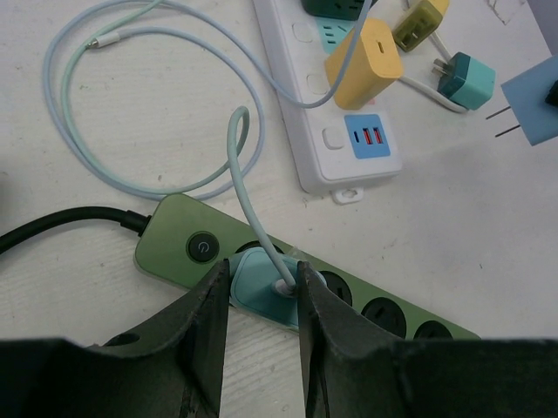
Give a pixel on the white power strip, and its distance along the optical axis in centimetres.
x=349, y=165, 23.2 cm

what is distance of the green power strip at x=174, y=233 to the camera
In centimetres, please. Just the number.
17.5

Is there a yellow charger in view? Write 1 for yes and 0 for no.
1

